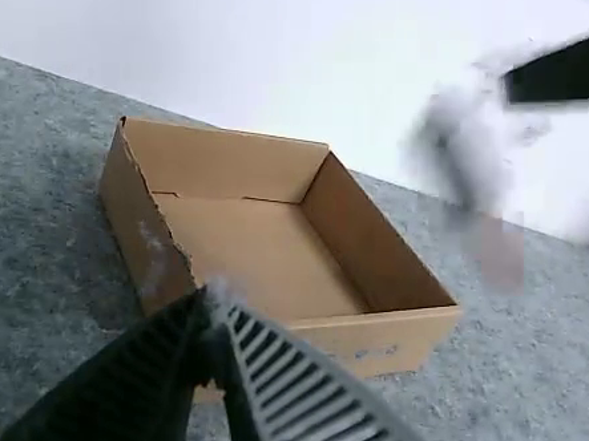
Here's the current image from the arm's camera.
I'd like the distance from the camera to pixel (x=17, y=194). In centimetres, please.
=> 31.3 centimetres
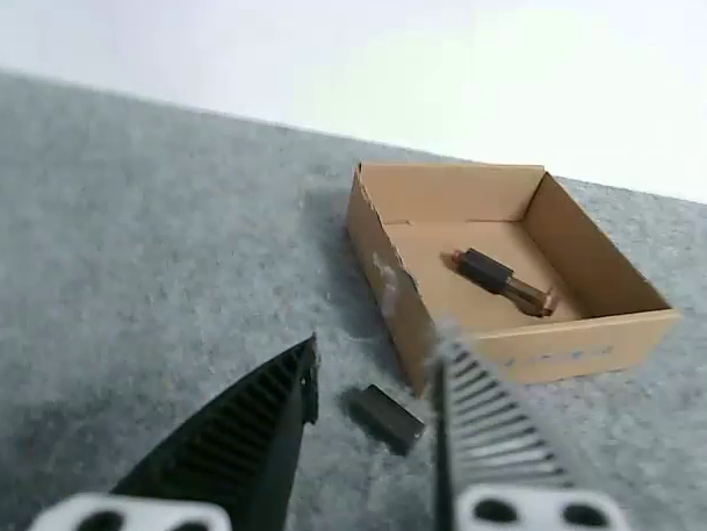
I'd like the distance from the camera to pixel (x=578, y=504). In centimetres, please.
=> 7.5 centimetres
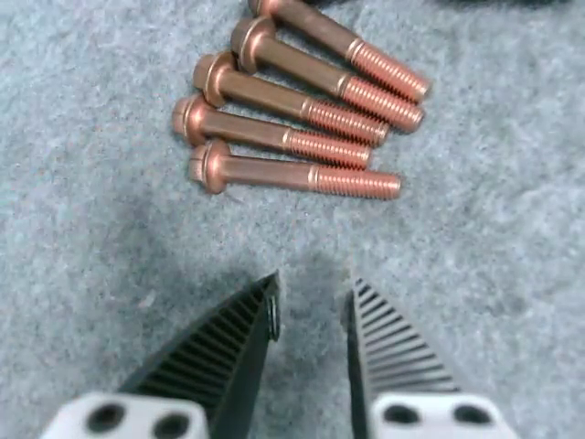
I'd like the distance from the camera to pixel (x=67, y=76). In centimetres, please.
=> 19.4 centimetres
